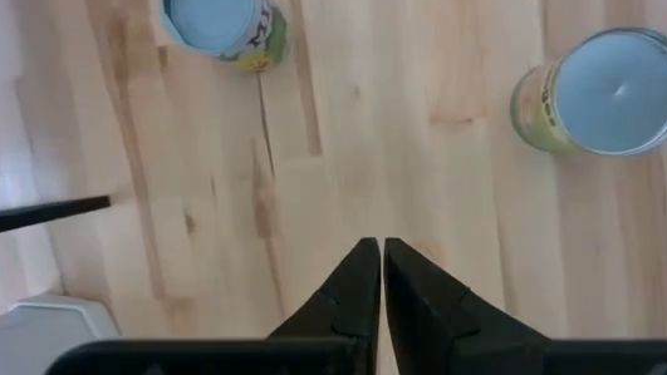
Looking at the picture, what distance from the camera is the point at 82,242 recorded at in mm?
385

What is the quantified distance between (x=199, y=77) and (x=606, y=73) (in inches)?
11.63

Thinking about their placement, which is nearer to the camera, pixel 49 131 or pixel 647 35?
pixel 647 35

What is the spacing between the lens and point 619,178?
0.303 m

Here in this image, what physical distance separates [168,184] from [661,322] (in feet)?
1.380

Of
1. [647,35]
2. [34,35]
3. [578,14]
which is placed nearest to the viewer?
[647,35]

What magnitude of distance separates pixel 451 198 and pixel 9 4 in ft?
1.402

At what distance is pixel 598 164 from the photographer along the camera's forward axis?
304 millimetres

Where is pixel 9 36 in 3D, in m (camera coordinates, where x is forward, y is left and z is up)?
(0.373, 0.295, 0.137)

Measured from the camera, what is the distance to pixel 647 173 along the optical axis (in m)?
0.299

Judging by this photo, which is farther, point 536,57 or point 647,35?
point 536,57

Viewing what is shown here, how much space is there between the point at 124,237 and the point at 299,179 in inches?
6.86

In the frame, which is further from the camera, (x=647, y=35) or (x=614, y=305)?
(x=614, y=305)

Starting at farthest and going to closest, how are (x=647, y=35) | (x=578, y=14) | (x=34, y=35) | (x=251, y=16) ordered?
(x=34, y=35) > (x=578, y=14) > (x=251, y=16) > (x=647, y=35)

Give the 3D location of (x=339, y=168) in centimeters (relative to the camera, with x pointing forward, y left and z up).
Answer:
(33.7, -0.5, 1.6)

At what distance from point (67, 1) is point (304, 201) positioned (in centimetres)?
27.5

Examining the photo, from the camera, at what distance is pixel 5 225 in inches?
10.87

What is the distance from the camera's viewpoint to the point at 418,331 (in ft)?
0.234

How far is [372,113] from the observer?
32.7 centimetres

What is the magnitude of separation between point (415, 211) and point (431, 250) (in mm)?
35

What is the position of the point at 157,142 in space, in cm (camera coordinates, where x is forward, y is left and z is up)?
(36.0, 15.5, 4.0)

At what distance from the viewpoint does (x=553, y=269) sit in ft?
1.044

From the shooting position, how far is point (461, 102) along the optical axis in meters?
0.316
